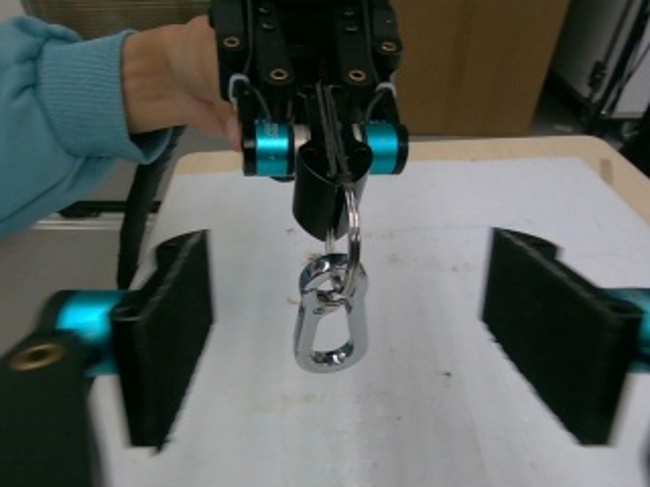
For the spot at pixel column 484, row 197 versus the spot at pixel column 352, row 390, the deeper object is the spot at pixel column 484, row 197.
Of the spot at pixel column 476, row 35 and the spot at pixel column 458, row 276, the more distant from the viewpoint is the spot at pixel column 476, row 35.
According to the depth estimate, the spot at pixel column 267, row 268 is 417 millimeters from the camera.
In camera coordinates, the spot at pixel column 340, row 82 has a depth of 146 millimeters.
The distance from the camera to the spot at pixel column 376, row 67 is 153 millimeters.
